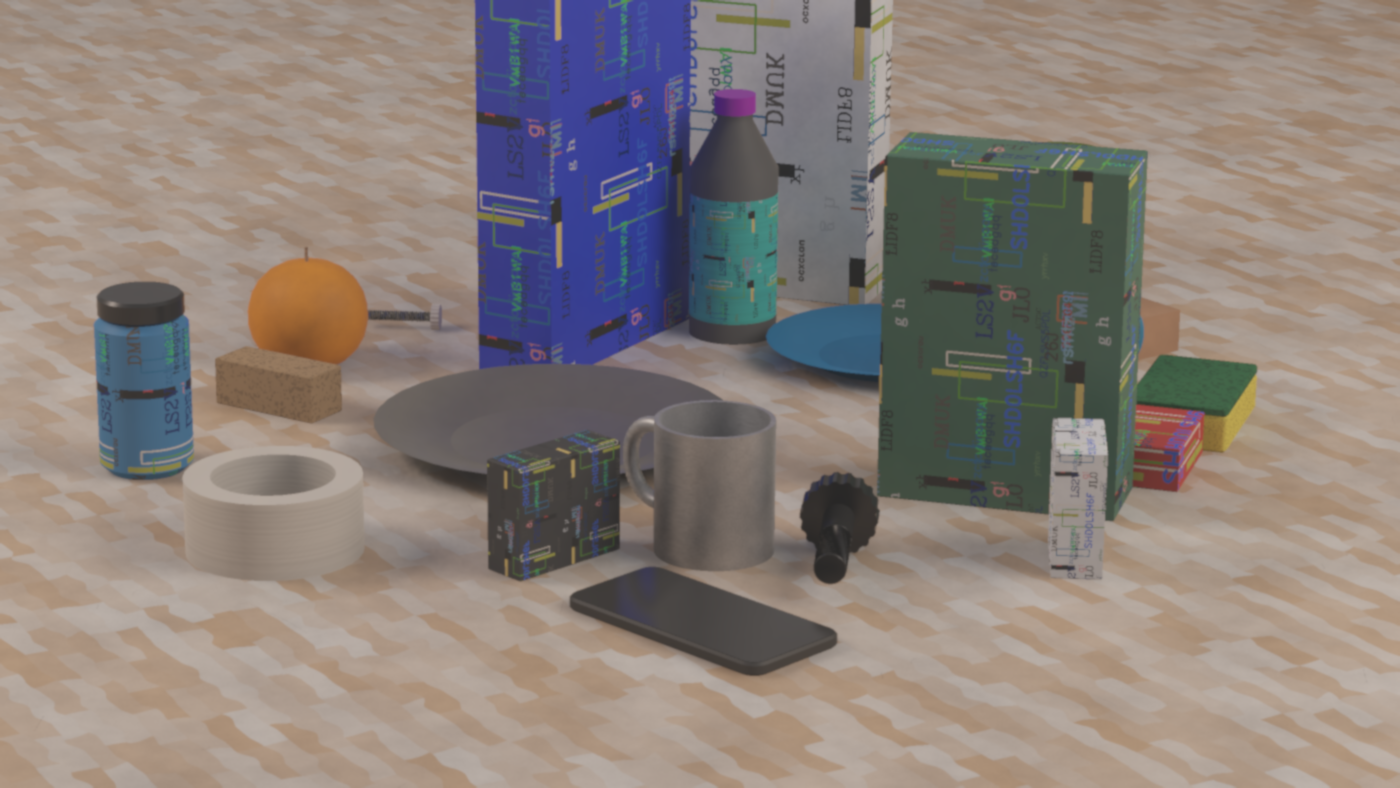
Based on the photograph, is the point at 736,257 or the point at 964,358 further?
the point at 736,257

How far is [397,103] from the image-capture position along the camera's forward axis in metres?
3.334

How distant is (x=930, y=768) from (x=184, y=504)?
53.0 centimetres

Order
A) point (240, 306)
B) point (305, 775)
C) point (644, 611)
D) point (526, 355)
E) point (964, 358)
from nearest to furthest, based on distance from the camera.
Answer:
point (305, 775) → point (644, 611) → point (964, 358) → point (526, 355) → point (240, 306)

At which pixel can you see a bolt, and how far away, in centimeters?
(411,316), 266.4 centimeters

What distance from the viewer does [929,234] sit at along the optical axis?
2.269 meters

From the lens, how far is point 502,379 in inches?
98.75

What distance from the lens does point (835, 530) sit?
217.6cm

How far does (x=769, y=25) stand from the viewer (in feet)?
8.827

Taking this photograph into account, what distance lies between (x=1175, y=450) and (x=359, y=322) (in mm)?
588

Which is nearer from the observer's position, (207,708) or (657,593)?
(207,708)

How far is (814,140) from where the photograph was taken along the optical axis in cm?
270.5

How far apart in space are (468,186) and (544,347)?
0.541 m

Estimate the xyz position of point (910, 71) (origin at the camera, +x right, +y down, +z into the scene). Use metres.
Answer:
(0.199, -0.305, 3.472)

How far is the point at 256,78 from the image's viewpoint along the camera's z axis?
3424 mm

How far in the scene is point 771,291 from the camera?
2.643 metres

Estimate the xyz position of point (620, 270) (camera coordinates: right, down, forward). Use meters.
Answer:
(-0.056, -0.087, 2.600)

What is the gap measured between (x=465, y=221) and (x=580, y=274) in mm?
414
